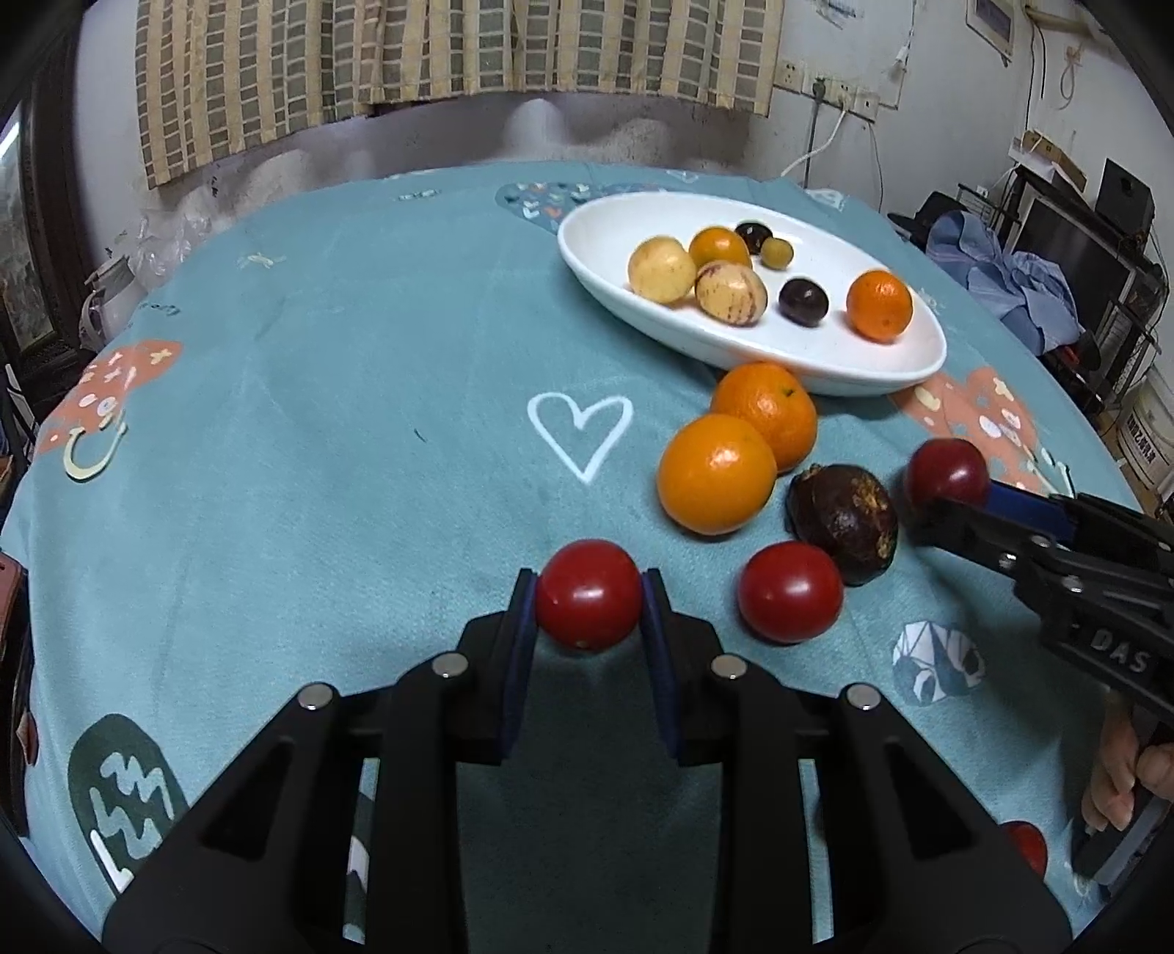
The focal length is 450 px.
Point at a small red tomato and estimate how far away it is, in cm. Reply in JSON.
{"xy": [588, 602], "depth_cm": 10.5}
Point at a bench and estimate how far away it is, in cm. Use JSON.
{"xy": [330, 410], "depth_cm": 17.7}
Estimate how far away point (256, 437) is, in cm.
16.2
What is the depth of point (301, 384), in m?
0.187
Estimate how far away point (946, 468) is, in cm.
13.1
